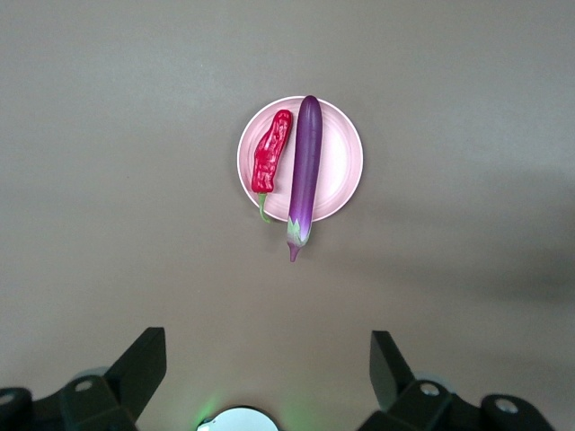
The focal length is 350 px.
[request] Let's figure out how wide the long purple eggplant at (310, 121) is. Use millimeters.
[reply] 36 mm
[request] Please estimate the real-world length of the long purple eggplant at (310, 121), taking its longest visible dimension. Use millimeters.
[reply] 237 mm
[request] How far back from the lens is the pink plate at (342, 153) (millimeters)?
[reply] 556 mm
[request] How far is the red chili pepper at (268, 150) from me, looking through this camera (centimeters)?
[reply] 53.9 cm
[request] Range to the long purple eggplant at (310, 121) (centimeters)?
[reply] 51.0 cm
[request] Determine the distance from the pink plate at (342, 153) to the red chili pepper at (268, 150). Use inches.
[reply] 4.7 in
